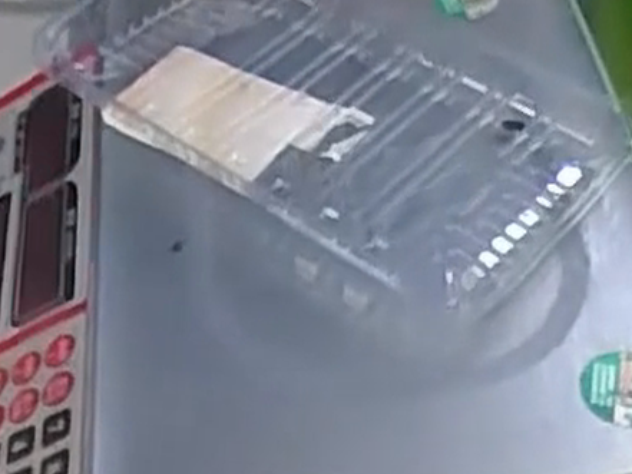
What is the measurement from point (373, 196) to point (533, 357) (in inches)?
3.68

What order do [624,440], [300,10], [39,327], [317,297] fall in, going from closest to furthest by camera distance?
1. [624,440]
2. [317,297]
3. [39,327]
4. [300,10]

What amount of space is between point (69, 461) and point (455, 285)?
151 mm

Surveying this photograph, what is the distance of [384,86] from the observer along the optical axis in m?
0.476

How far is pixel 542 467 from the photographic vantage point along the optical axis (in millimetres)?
357

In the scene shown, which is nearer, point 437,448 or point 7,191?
point 437,448

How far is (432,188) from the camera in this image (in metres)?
0.439

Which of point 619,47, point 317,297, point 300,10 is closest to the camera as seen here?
point 317,297

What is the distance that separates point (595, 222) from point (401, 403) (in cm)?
10.1

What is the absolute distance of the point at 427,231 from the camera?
42.6cm

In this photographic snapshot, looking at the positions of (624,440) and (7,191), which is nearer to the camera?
(624,440)

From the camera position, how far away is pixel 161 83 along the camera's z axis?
0.486 m

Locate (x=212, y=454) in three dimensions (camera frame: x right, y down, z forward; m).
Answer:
(-0.033, 0.070, 0.368)

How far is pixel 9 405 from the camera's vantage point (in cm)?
44.0

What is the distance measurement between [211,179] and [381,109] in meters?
0.079

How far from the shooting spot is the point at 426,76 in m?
0.473

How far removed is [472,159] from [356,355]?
0.099m

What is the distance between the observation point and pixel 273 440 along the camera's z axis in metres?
0.371

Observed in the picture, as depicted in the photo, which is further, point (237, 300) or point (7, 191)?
point (7, 191)

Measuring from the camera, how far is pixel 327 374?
1.276 feet

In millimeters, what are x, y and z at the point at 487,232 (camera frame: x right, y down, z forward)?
(63, -2, 418)

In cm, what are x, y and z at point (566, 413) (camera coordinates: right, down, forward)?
(8.2, 5.8, 37.1)

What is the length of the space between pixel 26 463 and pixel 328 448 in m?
0.120
